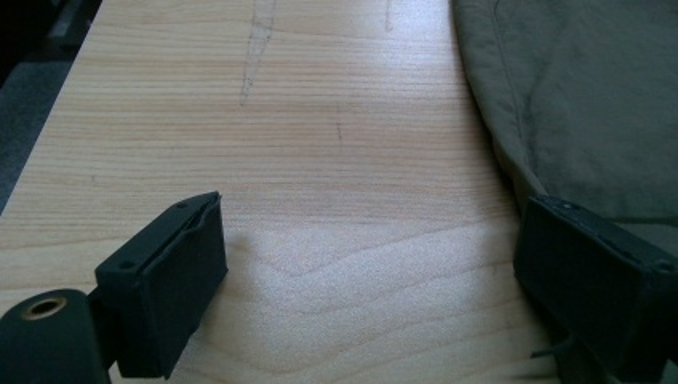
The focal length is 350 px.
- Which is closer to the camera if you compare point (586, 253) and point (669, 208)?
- point (586, 253)
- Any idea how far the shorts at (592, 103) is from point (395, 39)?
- 78 mm
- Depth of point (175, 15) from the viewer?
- 154 mm
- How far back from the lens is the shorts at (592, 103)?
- 122 mm
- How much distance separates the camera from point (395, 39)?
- 147 mm
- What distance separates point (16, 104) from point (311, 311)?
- 140 mm
